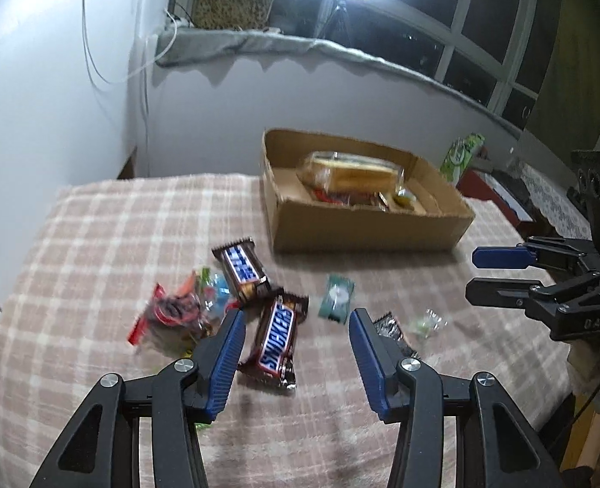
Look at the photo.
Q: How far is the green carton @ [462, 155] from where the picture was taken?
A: About 82.0cm from the camera.
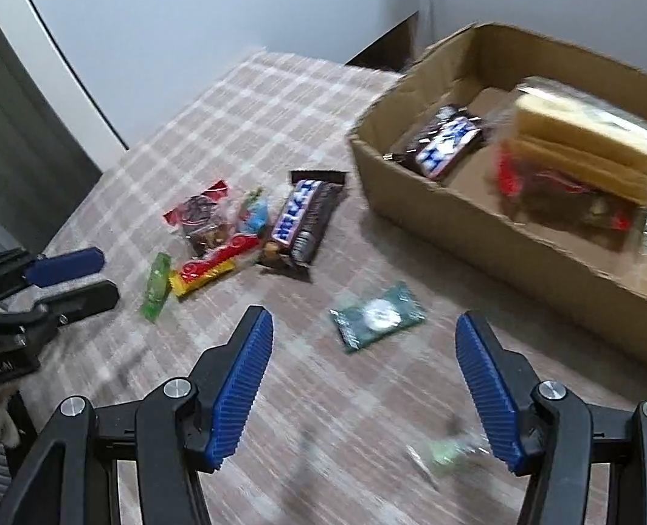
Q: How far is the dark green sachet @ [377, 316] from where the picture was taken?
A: About 19.8cm from the camera.
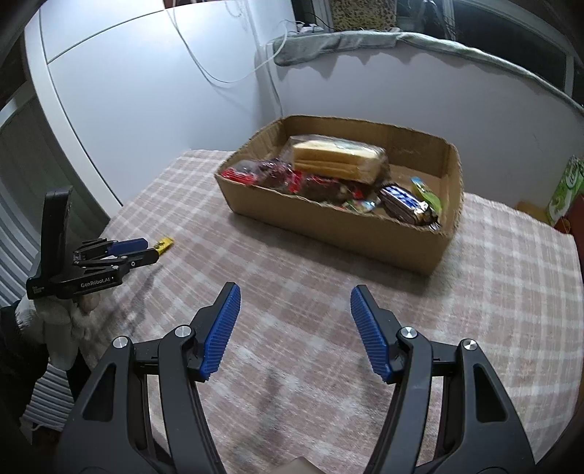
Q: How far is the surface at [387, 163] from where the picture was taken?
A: About 27.5cm from the camera.
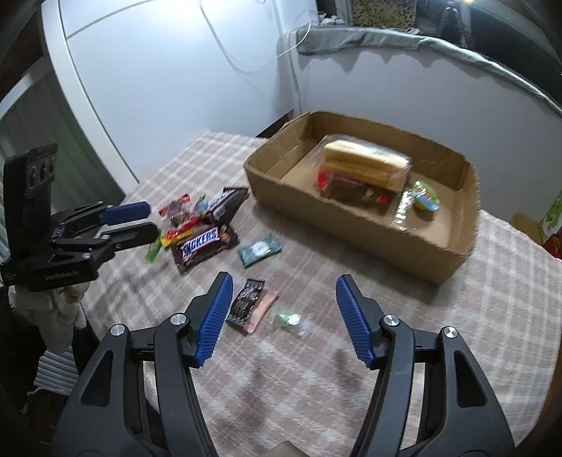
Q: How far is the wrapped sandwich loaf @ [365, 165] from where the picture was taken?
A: About 21.9cm from the camera.
